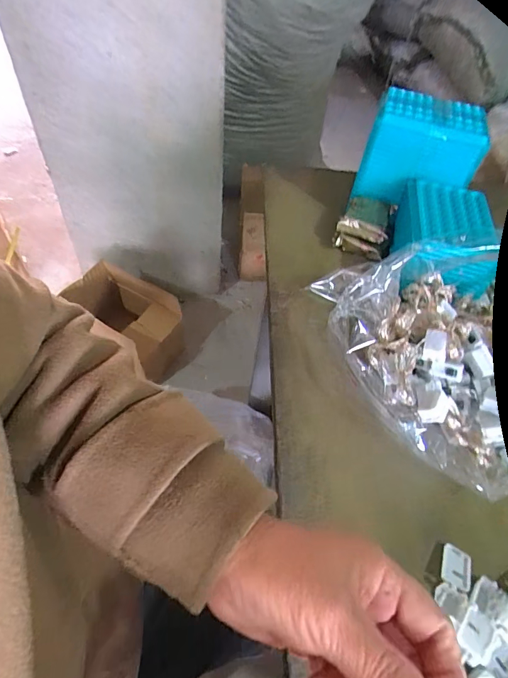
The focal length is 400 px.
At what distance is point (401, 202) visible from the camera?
0.493 m

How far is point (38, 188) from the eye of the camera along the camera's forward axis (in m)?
1.599

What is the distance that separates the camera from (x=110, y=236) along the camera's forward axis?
3.715 feet

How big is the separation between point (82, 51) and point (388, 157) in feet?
2.218

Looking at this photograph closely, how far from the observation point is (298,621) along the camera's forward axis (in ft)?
0.585

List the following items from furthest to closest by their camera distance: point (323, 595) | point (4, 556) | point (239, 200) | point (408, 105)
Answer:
point (239, 200), point (408, 105), point (323, 595), point (4, 556)

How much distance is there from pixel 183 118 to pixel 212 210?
258 mm

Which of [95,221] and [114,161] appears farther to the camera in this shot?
[95,221]

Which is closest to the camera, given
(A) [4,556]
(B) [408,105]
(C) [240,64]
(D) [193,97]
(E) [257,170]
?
(A) [4,556]

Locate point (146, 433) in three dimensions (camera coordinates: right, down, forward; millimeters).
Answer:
(-63, 55, 235)

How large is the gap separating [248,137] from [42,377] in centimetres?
133.3

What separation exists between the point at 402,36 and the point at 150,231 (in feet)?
6.564

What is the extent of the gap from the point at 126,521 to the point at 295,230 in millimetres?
416

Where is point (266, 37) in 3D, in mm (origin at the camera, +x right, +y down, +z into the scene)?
(32, -749, 992)

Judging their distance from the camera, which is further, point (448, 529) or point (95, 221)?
point (95, 221)

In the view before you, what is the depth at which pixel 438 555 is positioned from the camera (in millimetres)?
300

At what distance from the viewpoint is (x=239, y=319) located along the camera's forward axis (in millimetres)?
1301

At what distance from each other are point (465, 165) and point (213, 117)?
0.636 metres

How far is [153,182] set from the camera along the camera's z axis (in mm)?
1004

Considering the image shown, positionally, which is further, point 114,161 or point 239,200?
point 239,200

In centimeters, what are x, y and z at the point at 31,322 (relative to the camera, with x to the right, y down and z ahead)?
(-14.1, -1.0, 25.2)

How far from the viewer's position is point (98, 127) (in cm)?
89.0

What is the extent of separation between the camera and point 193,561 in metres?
0.200
